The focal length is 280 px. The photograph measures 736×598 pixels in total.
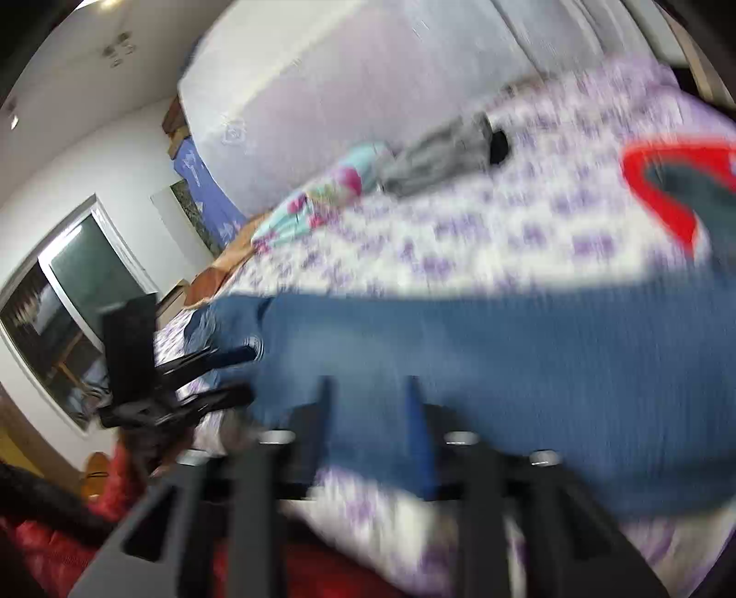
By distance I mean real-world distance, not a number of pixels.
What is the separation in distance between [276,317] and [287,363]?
85 millimetres

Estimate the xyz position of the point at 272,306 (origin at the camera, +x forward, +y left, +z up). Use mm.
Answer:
(355, 126, 11)

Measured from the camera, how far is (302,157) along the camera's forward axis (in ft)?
3.524

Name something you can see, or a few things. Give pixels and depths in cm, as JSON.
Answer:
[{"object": "jeans", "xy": [529, 359], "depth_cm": 14.7}]

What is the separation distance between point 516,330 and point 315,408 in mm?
134

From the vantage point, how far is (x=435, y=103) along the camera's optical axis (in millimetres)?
709

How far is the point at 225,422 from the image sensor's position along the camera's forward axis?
0.275m

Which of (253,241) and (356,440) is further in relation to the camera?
(253,241)

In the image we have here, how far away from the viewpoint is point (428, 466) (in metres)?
0.071

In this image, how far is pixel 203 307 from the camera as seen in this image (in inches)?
17.86

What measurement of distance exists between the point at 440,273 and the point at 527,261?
0.292 feet

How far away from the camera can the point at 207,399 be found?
0.175 m

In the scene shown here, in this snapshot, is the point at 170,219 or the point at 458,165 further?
the point at 170,219

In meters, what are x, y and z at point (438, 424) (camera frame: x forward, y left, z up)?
(0.089, -0.023, -0.037)

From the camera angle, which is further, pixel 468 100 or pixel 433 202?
pixel 468 100

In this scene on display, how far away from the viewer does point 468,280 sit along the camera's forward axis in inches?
9.77

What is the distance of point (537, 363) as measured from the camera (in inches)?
5.61

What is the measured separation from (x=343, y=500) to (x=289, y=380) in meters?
0.130
